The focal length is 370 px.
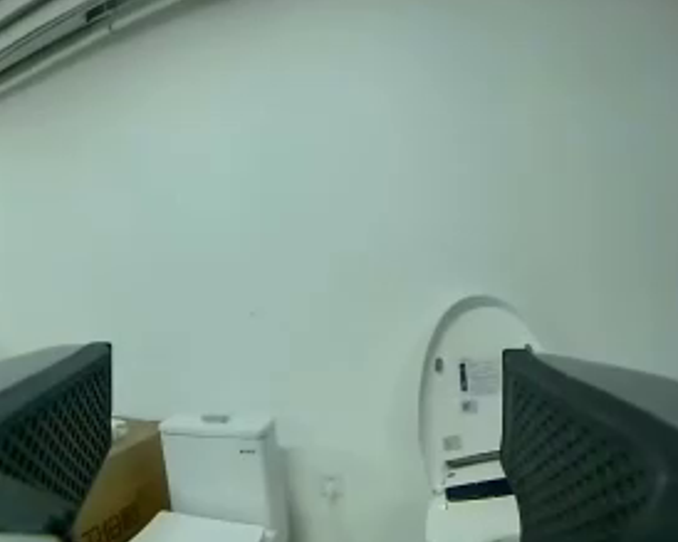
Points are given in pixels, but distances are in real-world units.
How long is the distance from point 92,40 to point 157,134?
2.507 feet

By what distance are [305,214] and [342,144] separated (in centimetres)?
28.2

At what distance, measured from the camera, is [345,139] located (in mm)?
1274

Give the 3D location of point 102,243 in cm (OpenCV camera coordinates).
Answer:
(-100.9, -7.7, 143.2)

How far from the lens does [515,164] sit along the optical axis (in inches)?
46.30

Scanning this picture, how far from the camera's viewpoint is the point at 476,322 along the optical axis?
44.67 inches

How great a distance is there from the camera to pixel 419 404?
3.790 feet

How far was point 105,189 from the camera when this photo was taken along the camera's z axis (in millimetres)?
1445

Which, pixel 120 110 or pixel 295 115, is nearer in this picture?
pixel 295 115

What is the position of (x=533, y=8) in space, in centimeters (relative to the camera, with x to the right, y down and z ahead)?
(80.5, -97.3, 116.4)

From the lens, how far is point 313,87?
4.274 feet

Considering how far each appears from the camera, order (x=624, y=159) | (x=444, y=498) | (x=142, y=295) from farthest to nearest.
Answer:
(x=142, y=295), (x=624, y=159), (x=444, y=498)

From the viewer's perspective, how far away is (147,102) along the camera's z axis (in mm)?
1435

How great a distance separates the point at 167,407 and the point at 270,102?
1244 mm

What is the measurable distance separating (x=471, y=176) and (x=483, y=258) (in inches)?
10.64

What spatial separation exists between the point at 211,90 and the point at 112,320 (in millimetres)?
1057

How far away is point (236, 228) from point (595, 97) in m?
1.40

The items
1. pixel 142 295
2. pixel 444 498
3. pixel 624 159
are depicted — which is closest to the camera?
pixel 444 498

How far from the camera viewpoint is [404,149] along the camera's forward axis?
1.24m

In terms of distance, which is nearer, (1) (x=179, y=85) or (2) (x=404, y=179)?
(2) (x=404, y=179)

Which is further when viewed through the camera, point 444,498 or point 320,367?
point 320,367

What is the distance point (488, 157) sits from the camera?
119.1 centimetres

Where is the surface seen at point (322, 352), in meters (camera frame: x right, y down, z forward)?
(-0.051, 0.270, 1.262)
